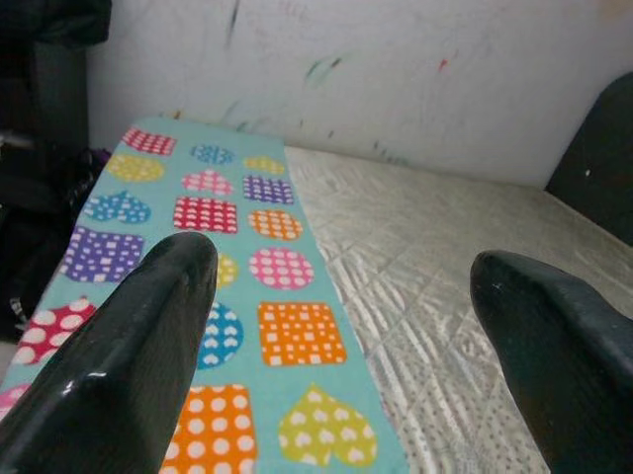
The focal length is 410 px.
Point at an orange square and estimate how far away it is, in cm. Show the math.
Location: (300, 333)
Edge pixels: (260, 334), (338, 331)
Size in the image = √((338 - 260)² + (334 - 331)²) = 78 px
Actual size ≈ 13.3 cm
Distance from the camera = focal length × actual size / size in the image = 410 × 13.3 / 78 = 69.9 cm
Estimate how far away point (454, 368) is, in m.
0.68
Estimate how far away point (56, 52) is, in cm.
96.6
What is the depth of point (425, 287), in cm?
87.4
